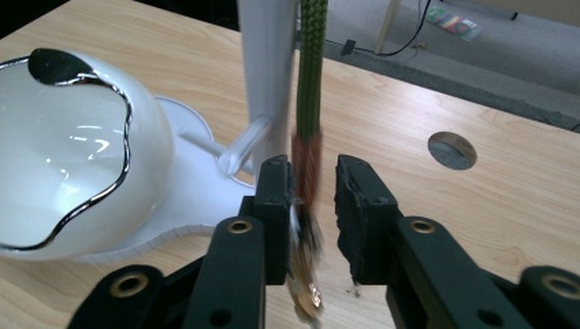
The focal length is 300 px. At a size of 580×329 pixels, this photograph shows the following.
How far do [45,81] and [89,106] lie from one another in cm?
5.5

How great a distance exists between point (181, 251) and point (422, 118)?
0.277 meters

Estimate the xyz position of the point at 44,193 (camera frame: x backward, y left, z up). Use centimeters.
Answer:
(-22.8, 19.0, -2.3)

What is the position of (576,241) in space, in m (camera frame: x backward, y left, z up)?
(-0.253, -0.246, -0.066)

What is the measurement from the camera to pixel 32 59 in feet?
0.565

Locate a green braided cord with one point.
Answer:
(312, 62)

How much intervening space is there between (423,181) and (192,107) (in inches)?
9.77

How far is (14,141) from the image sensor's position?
21.7 cm

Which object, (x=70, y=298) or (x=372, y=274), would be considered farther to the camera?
(x=70, y=298)

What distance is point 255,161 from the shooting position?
163mm

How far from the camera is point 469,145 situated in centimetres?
31.1

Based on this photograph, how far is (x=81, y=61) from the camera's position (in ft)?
0.579

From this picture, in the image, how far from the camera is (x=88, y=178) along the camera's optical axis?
243 millimetres

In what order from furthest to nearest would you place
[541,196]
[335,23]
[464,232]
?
[335,23] > [541,196] > [464,232]

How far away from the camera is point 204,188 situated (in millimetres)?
251

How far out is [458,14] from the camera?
1704mm

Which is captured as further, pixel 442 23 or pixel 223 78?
pixel 442 23

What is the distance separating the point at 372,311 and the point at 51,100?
279mm
